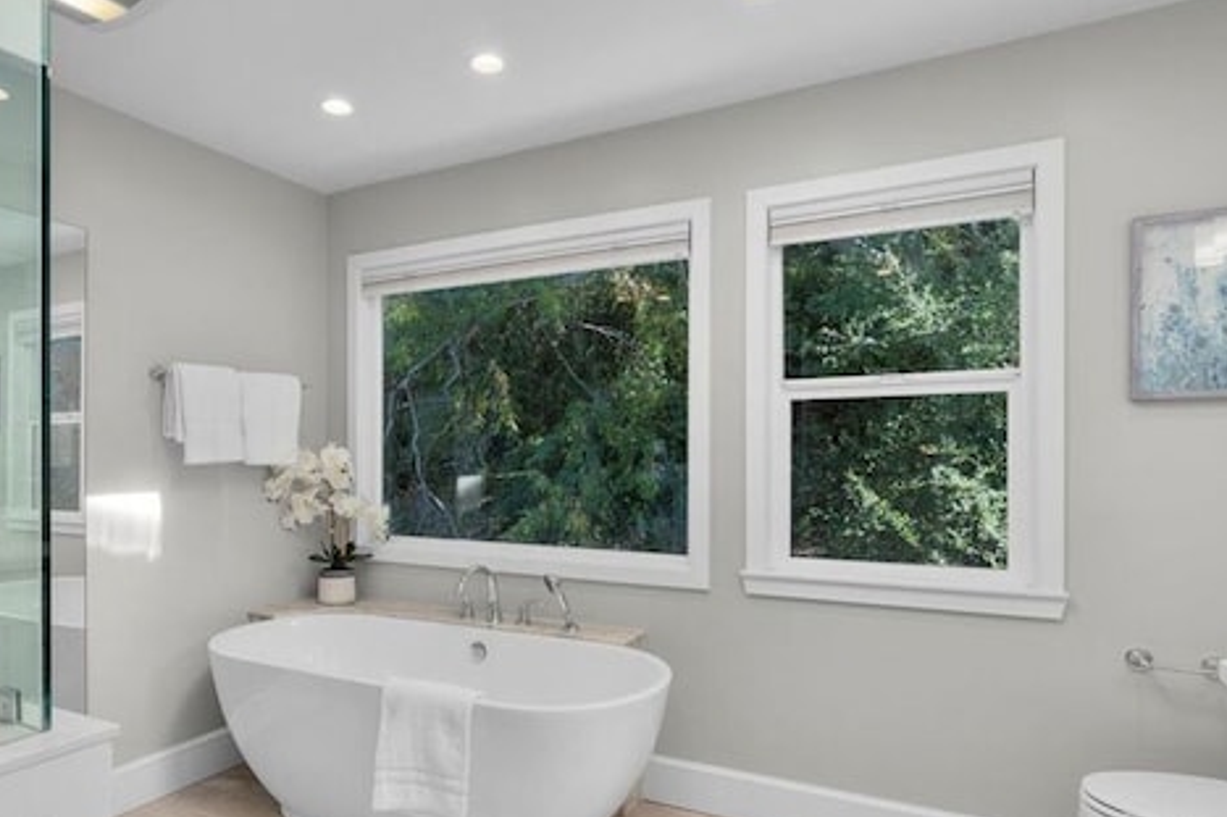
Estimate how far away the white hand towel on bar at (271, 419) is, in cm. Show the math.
Opposite edges: (271, 373), (271, 466)
Real size ≈ 39.4 cm
Size in the image = 466 - 373 = 93 px
Focal length ≈ 780 px
Distance from the camera = focal length · real size / size in the image = 780 · 39.4 / 93 = 330.5 cm
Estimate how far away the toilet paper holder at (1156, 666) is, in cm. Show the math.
Opposite edges: (1122, 658), (1219, 671)
Real size ≈ 27.5 cm
Size in the image = √((1219 - 1122)² + (671 - 658)²) = 98 px
Distance from the camera = focal length · real size / size in the image = 780 · 27.5 / 98 = 218.9 cm
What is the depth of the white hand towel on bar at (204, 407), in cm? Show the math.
Opposite edges: (203, 364), (203, 465)
Real size ≈ 39.2 cm
Size in the image = 465 - 364 = 101 px
Distance from the camera = focal length · real size / size in the image = 780 · 39.2 / 101 = 302.7 cm
